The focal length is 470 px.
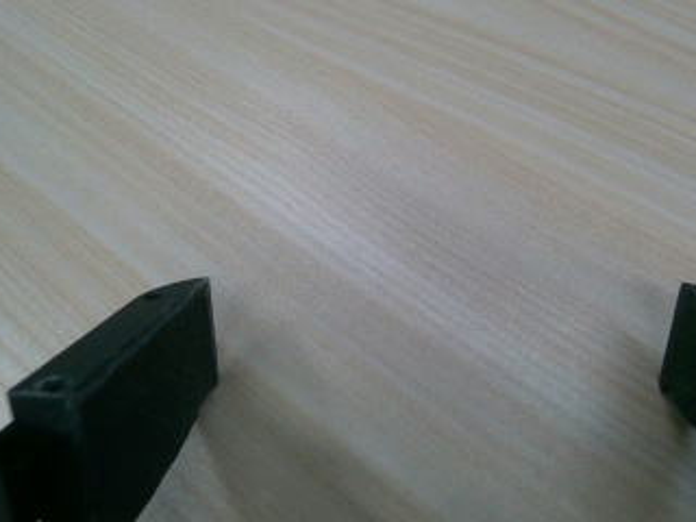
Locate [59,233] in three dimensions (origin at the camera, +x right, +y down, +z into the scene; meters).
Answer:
(-0.070, -0.007, 0.122)

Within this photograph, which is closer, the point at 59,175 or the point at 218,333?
the point at 218,333

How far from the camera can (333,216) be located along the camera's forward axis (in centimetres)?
11.9

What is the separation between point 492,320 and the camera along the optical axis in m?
0.103

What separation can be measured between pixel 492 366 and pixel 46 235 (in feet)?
0.364

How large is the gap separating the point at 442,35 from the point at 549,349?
0.336 ft

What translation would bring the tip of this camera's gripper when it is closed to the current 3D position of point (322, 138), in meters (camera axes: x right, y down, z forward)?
(-0.026, -0.040, 0.020)

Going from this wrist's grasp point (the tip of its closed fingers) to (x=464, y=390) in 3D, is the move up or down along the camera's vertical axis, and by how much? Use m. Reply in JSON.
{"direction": "down", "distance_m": 0.021}

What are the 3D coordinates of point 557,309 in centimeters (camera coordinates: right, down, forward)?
(4.8, 1.1, 10.3)

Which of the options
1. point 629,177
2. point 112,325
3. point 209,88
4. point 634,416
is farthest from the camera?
point 209,88

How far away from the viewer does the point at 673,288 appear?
103mm

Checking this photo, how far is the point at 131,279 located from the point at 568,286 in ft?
0.334

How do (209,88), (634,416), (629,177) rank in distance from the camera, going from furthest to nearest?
(209,88)
(629,177)
(634,416)

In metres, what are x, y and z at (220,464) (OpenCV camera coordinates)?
(-0.025, 0.040, 0.095)

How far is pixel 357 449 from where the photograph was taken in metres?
0.094

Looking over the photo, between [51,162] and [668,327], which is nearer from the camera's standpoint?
[668,327]

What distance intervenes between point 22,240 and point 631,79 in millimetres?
171

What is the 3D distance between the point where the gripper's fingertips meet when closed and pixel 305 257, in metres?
0.030

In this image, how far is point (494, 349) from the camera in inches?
3.96

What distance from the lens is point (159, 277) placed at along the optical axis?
0.115 meters

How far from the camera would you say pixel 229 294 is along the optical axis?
112 millimetres

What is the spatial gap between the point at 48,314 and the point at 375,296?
0.242 feet

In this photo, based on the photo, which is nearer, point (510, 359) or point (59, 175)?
point (510, 359)

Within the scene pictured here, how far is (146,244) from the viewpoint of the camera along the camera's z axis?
119mm

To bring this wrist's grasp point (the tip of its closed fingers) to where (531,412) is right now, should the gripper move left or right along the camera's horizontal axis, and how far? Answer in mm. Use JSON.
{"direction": "right", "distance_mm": 19}

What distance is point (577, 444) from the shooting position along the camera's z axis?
9.1cm
